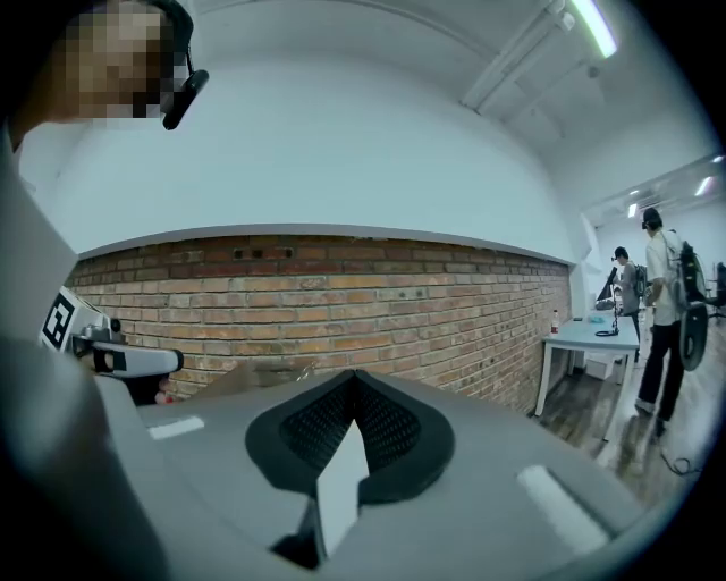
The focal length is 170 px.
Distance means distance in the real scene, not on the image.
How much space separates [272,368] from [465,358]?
88.0 centimetres

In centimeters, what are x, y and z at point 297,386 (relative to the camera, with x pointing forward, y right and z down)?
(7.6, -3.0, 5.0)

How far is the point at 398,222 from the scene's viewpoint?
57.7 cm

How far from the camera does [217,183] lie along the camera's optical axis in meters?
0.438

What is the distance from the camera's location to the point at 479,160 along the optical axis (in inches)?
30.83

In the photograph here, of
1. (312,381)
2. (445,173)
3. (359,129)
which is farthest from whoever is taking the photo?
(445,173)

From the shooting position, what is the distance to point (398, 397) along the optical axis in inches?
2.66

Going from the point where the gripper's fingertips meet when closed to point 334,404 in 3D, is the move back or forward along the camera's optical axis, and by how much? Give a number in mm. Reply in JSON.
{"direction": "back", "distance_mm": 28}

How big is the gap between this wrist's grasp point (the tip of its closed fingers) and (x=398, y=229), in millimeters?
564

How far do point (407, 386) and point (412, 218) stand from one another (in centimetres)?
62.2

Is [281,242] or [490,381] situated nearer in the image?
[281,242]

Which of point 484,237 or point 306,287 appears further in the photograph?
point 484,237

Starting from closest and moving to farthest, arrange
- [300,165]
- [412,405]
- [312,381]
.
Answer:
[412,405] → [312,381] → [300,165]

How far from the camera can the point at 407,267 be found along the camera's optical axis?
28.51 inches

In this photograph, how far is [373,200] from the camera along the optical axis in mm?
564

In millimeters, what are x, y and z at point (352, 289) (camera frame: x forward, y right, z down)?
(656, -25, 12)

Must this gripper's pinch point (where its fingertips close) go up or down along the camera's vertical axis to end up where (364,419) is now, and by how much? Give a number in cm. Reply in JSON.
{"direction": "down", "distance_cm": 2.5}

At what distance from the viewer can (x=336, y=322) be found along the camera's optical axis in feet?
2.059

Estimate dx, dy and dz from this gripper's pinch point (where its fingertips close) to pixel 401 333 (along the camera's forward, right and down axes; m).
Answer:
(0.577, 0.182, 0.138)

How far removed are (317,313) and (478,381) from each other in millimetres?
926

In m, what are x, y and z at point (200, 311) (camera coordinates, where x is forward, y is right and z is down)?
(0.507, -0.595, 0.093)

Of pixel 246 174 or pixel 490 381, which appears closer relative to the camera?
pixel 246 174

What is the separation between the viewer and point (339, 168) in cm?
54.8

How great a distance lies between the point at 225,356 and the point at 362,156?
36.43 inches

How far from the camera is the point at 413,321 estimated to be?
702 mm

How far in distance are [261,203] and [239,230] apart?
12.1 centimetres

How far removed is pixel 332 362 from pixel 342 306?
0.696 ft
